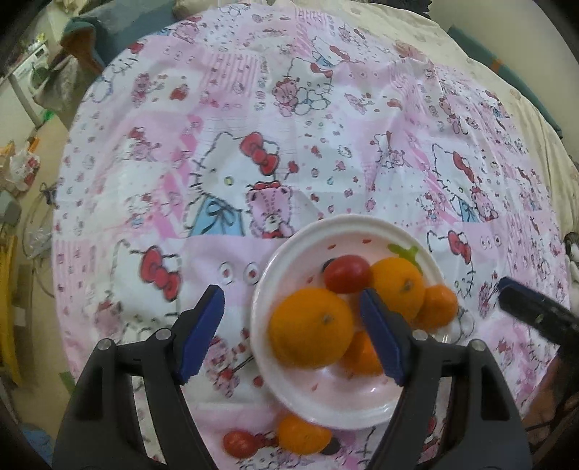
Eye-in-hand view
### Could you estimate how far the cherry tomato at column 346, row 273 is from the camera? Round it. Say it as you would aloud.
seven inches

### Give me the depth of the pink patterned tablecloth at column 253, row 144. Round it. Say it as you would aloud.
nine inches

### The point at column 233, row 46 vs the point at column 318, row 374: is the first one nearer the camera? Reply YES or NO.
NO

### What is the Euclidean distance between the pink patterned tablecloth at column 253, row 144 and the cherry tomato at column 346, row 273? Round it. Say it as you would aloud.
seven inches

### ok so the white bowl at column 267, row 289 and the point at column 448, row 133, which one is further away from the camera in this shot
the point at column 448, row 133

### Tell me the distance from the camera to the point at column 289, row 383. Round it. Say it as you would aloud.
six inches

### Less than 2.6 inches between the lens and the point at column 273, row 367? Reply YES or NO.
NO

